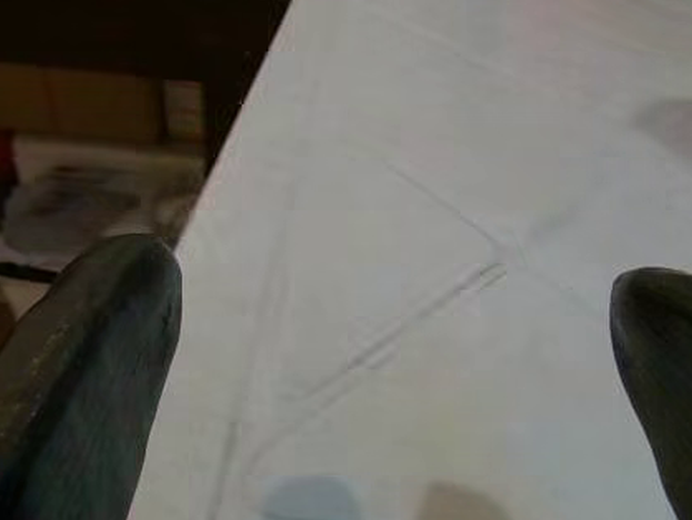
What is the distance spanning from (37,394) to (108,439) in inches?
0.55

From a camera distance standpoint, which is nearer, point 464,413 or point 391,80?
point 464,413

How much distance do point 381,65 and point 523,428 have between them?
0.705 feet

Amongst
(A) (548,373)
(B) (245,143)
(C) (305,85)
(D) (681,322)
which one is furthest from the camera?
(C) (305,85)

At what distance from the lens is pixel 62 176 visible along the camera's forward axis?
103.0 cm

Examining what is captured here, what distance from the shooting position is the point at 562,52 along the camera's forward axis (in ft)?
1.17

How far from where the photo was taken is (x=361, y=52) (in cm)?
33.4

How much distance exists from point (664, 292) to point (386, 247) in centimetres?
12.0

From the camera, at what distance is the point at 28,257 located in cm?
89.9

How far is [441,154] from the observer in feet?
0.83

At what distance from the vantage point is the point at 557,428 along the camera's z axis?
155mm

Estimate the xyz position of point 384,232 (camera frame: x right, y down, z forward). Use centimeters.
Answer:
(1.3, -0.9, 21.0)

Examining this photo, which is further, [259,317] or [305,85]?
[305,85]

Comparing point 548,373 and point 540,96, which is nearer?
point 548,373

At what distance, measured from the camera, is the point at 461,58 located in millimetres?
336

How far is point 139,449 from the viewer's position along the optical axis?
0.09 m

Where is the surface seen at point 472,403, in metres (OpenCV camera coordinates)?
(0.030, 0.034, 0.159)

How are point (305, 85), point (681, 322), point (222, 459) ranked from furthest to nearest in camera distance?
point (305, 85)
point (222, 459)
point (681, 322)

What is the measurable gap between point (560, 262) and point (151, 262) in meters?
0.15

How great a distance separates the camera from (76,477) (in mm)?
67

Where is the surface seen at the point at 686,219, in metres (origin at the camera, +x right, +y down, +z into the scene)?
(0.119, -0.014, 0.231)

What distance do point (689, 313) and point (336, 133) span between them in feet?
0.63
